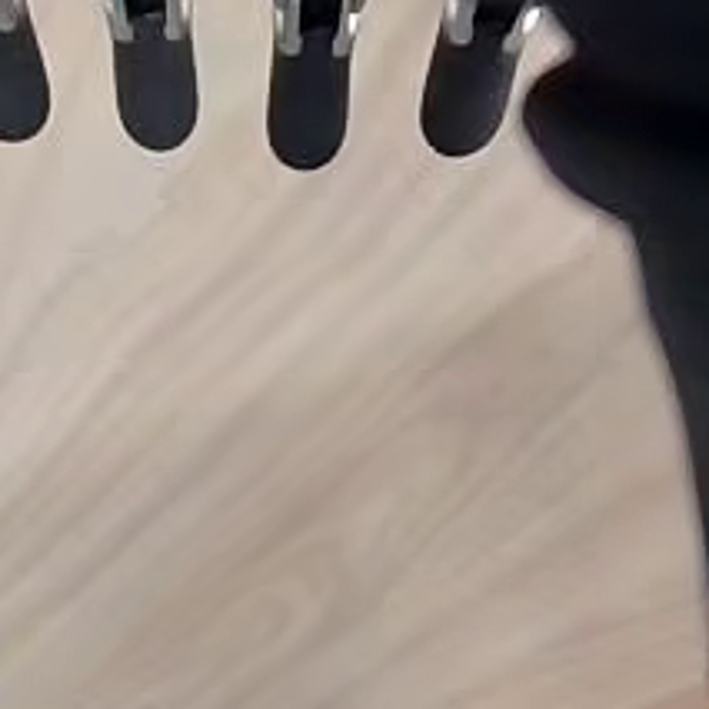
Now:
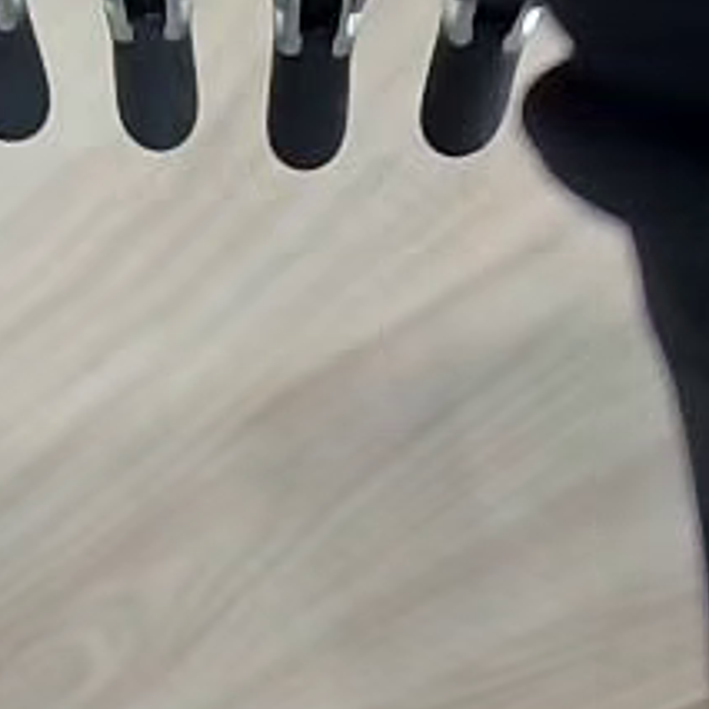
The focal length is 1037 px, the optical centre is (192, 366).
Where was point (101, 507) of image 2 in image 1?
[298, 461]
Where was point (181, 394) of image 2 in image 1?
[374, 341]
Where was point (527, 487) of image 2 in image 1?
out of view
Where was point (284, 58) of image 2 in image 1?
on the gripper
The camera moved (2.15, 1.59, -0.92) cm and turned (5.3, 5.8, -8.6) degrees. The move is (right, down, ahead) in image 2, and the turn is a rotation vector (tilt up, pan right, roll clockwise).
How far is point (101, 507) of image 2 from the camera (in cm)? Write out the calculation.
In image 1: (298, 461)
Lens distortion: small
Corrected for the turn = (298, 461) rotated by (-5.3, -5.8, 8.6) degrees = (171, 565)
Shift in x = 171 - 101 = 70 px
Pixels from centre = 171 - 192 = -21 px
Depth = (focal length × move right - pixels from centre × move ahead) / shift = (1037 × 2.15 - (-21) × (-0.92)) / 70 = (2229.55 - 19.32) / 70 = 2210.23 / 70 = 31.6 cm
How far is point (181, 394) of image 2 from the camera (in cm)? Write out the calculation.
In image 1: (374, 341)
Lens distortion: small
Corrected for the turn = (374, 341) rotated by (-5.3, -5.8, 8.6) degrees = (263, 456)
Shift in x = 263 - 181 = 82 px
Pixels from centre = 263 - 192 = 71 px
Depth = (focal length × move right - pixels from centre × move ahead) / shift = (1037 × 2.15 - 71 × (-0.92)) / 82 = (2229.55 - (-65.32)) / 82 = 2294.87 / 82 = 28.0 cm
